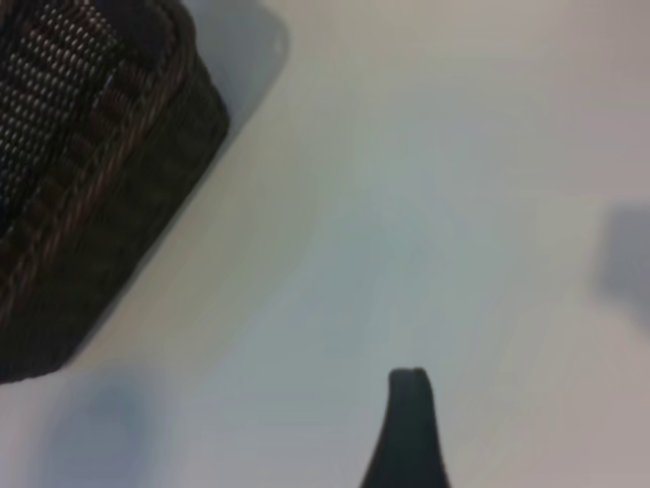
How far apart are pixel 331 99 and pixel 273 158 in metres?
0.065

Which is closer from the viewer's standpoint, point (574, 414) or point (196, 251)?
point (574, 414)

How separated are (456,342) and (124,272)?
256 millimetres

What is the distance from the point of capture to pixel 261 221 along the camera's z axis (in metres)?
0.402

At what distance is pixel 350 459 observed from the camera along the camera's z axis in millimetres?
310

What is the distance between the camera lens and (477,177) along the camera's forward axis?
340mm

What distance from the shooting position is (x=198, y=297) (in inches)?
15.88

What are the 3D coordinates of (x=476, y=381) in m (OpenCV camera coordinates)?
(0.084, 0.084, 0.297)

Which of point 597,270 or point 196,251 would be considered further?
point 196,251

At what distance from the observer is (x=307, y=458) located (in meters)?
0.322

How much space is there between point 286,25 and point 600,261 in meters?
0.310

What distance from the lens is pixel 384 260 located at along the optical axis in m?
0.347

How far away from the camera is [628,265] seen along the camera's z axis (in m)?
0.285

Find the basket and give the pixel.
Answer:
(92,173)

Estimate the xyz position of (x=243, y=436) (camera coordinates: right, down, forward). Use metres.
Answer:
(-0.056, 0.134, 0.346)

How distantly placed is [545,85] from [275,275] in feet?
0.732

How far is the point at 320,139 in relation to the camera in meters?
0.403
